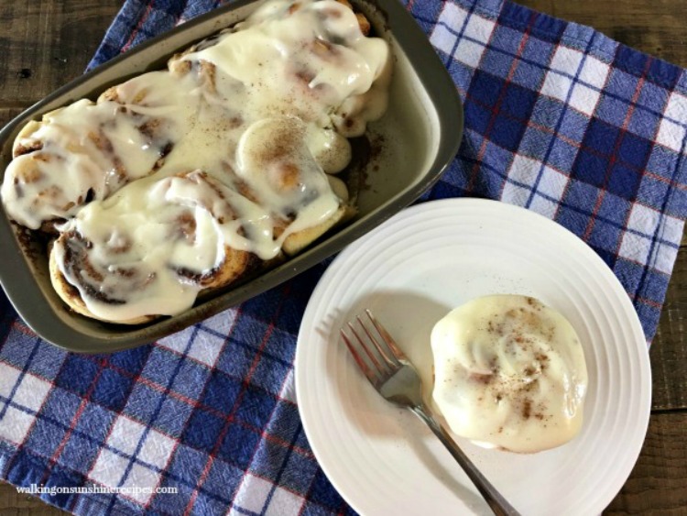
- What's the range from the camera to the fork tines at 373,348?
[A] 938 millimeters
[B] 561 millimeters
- [B] 561 millimeters
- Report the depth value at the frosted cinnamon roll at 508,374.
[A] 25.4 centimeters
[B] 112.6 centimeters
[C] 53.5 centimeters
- [C] 53.5 centimeters
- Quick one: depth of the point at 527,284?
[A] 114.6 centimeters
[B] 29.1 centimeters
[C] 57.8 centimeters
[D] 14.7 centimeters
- [C] 57.8 centimeters
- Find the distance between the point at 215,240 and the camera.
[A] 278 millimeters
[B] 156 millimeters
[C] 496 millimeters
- [C] 496 millimeters
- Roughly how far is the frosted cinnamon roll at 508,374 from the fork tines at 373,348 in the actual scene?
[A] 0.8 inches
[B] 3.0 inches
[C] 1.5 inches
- [B] 3.0 inches
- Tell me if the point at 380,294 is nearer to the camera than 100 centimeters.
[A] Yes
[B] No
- [A] Yes
